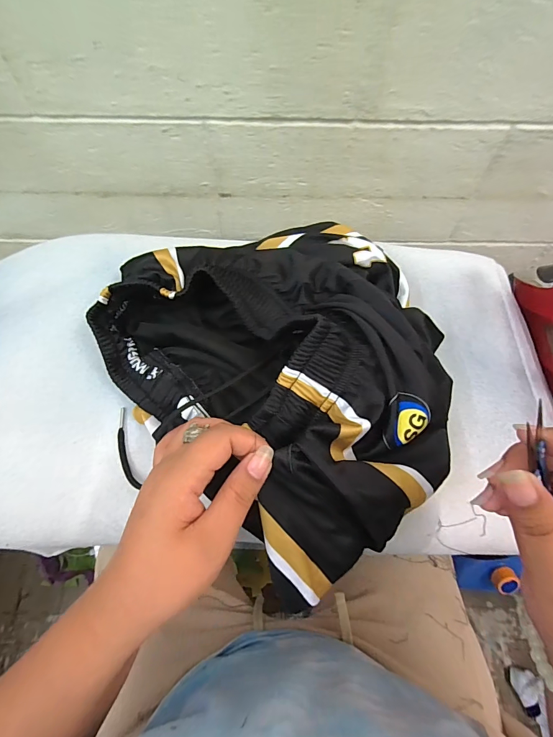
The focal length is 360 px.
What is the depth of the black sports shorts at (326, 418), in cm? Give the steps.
Edge pixels: (150, 251), (382, 551)
Physical size ≈ 31.9 cm
Apparent size = √((382 - 150)² + (551 - 251)²) = 379 px
Distance from the camera = focal length × physical size / apparent size = 360 × 31.9 / 379 = 30.3 cm
